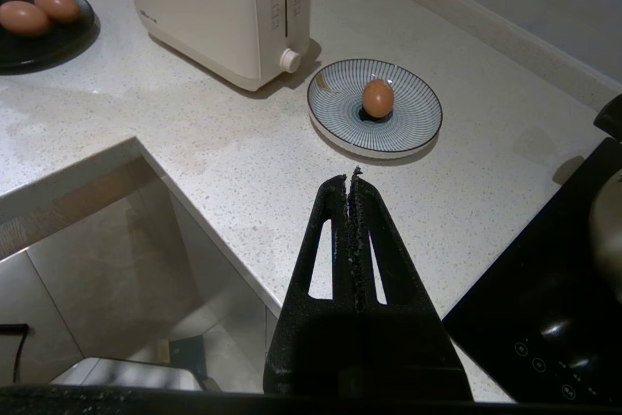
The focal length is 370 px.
Which sits closer to the camera, the black induction hob @ (538, 323) or the egg @ (376, 91), in this frame?
Answer:
the black induction hob
the egg @ (376, 91) how wide
(in inches)
Answer:
1.6 in
What distance separates the striped bowl @ (394, 136) from the camera in inches?
Answer:
19.3 in
